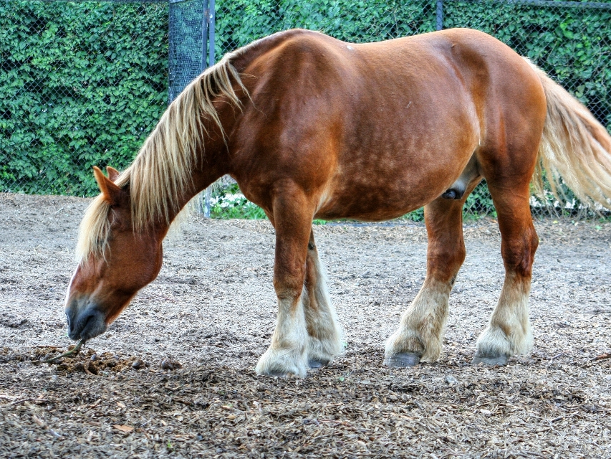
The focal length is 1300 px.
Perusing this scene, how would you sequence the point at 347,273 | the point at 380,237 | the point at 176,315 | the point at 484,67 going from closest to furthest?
the point at 484,67 → the point at 176,315 → the point at 347,273 → the point at 380,237

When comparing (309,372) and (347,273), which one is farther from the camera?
(347,273)

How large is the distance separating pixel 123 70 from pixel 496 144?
41.4ft

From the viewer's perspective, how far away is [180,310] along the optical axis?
10.5 metres

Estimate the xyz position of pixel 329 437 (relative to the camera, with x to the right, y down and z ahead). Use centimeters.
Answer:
(9, 81, 505)

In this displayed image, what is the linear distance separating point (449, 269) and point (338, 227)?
10377 mm

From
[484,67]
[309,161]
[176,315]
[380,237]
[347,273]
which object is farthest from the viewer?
[380,237]

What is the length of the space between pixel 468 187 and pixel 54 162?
12306mm

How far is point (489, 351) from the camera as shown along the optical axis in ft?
26.1

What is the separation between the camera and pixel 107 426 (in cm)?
522

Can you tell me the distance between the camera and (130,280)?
6.85m

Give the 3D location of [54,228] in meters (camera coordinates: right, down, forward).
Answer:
(-3.29, -0.01, 16.99)

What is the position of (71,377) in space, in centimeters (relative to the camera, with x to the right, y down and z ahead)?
(-124, 78, 687)

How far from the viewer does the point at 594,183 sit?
8.71m

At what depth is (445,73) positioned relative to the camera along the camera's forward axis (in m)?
7.75

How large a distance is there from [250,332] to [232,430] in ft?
13.6

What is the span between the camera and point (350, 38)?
19043mm

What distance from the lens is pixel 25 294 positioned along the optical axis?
1096 centimetres

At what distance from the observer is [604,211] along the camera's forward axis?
19.0 metres

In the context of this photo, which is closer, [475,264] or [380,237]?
[475,264]

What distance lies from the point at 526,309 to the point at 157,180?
2728mm

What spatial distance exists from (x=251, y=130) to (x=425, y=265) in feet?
27.0

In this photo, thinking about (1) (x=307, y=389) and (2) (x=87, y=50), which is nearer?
(1) (x=307, y=389)
